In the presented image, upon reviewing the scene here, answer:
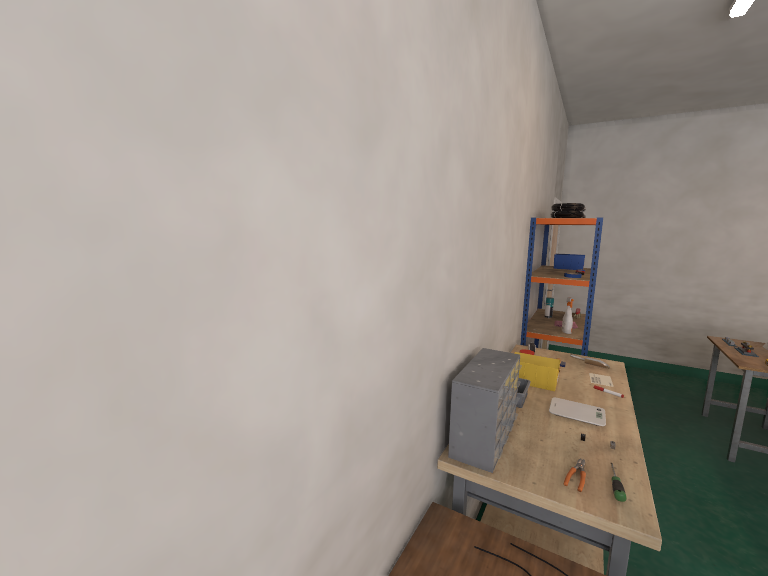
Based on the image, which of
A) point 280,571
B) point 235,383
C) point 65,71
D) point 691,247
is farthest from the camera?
point 691,247

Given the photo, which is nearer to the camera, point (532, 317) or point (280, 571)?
point (280, 571)

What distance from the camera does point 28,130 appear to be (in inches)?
11.69

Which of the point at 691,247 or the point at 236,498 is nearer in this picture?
the point at 236,498

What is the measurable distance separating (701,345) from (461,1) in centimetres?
487.9

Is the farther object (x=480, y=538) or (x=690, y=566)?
(x=690, y=566)

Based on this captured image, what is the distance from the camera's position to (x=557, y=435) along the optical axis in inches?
56.80

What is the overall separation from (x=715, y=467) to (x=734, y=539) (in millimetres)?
770

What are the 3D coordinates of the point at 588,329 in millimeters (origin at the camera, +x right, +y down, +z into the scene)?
(1432, 291, 2491)

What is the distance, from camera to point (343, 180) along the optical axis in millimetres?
667

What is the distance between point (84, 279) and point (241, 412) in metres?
0.270

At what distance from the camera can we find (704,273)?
404.1 cm

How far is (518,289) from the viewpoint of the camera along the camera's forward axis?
96.82 inches

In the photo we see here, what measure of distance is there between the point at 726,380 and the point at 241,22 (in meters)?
5.649

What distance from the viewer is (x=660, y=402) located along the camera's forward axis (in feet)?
11.814

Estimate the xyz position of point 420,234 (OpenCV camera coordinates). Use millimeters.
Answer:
(101, -148, 986)

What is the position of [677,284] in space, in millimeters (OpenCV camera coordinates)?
(3446, -41, 4177)

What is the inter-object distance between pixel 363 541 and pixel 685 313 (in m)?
4.890

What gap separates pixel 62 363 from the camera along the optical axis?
1.088ft

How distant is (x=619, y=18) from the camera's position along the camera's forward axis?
7.172 ft

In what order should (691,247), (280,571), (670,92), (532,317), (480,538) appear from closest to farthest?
(280,571), (480,538), (532,317), (670,92), (691,247)

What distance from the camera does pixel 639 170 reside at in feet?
13.793

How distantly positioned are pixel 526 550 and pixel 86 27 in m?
1.466
